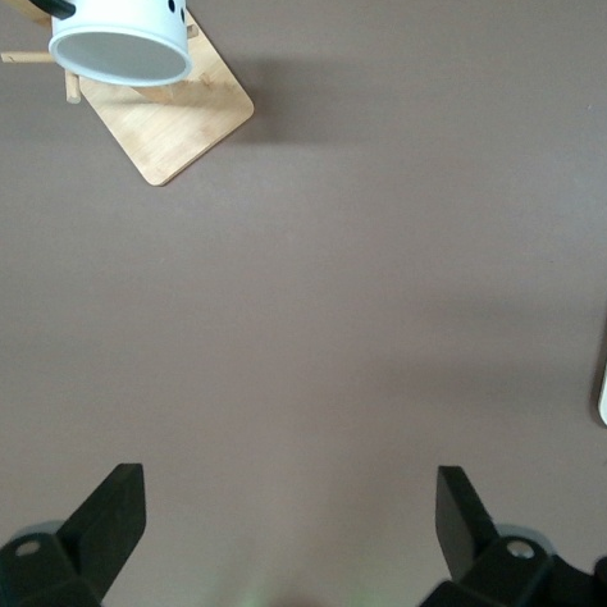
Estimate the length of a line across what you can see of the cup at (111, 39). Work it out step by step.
Physical size ~ 8.8 cm
Endpoints: (50, 39), (187, 39)
Apparent size = 187 - 50 = 137 px
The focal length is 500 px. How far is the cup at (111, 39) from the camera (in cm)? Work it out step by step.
Distance = focal length * physical size / apparent size = 500 * 8.8 / 137 = 32.1 cm
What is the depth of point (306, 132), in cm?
59.9
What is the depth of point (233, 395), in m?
0.651
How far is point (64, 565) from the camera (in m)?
0.098
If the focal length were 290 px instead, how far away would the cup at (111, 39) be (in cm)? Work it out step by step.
Distance = focal length * physical size / apparent size = 290 * 8.8 / 137 = 18.6 cm
